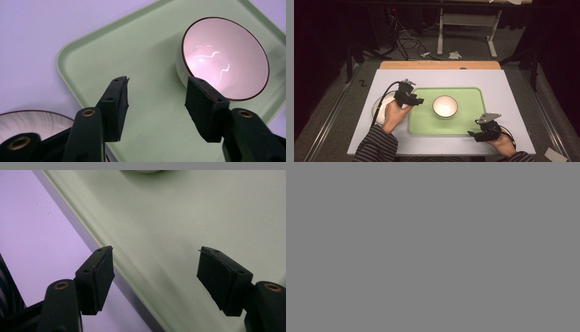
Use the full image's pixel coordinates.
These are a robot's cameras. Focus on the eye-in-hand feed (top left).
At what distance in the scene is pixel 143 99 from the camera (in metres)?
0.21

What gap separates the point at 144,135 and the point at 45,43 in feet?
0.63

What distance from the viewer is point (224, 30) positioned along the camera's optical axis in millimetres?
208

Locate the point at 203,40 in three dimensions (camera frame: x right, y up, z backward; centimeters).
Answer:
(9.1, 6.0, -21.9)

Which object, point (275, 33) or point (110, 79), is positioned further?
point (275, 33)

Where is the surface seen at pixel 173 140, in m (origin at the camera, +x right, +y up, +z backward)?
(0.040, -0.080, -0.196)

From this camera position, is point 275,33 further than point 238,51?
Yes

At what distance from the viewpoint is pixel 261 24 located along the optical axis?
30.5 centimetres

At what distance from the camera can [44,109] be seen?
0.18 m

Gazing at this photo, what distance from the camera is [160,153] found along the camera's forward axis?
0.19 m

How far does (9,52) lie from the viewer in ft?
0.64

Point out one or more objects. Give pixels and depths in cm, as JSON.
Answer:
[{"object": "bowl", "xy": [224, 59], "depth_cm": 22.3}]

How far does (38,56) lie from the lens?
20.1cm

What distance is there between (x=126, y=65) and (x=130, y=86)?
1.30 inches

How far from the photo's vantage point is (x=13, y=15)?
0.21 metres

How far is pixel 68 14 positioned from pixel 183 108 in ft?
0.76

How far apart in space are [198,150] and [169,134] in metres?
0.04
